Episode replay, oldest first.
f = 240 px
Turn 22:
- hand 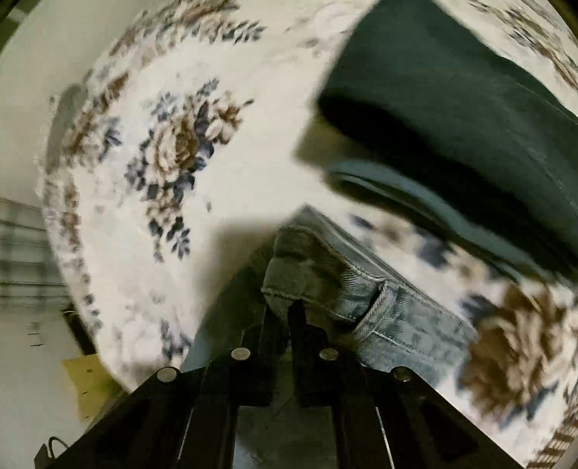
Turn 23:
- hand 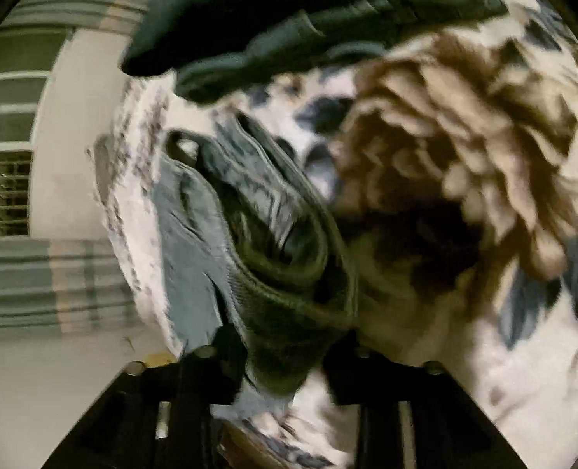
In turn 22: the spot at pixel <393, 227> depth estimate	7.6 inches
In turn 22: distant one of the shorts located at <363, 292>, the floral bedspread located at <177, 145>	the floral bedspread
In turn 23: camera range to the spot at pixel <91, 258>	41.6 inches
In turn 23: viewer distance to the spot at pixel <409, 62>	3.5 inches
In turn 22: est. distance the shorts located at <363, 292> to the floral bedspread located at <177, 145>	11.7 inches
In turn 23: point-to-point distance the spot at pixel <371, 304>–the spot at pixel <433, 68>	5.2 inches
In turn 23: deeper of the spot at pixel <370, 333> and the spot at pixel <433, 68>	the spot at pixel <370, 333>
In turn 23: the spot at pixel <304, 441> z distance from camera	6.7 inches
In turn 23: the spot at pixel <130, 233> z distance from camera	19.7 inches
